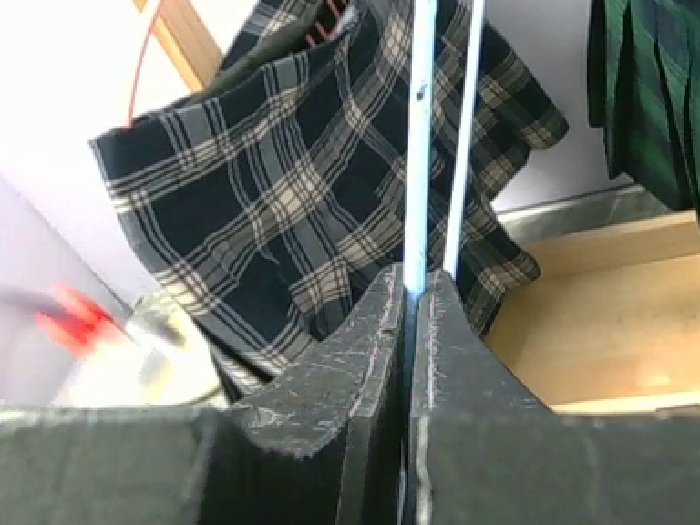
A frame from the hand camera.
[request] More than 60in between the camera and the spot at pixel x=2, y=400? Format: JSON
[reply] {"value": false}
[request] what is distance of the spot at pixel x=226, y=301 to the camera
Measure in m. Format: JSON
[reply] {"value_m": 0.492}
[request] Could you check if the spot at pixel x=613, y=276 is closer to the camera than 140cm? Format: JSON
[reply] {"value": true}
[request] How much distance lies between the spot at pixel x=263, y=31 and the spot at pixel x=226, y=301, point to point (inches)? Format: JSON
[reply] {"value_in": 10.0}
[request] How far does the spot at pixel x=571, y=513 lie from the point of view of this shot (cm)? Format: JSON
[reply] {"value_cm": 3.2}
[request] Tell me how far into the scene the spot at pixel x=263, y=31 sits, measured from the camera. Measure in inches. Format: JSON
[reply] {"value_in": 24.1}
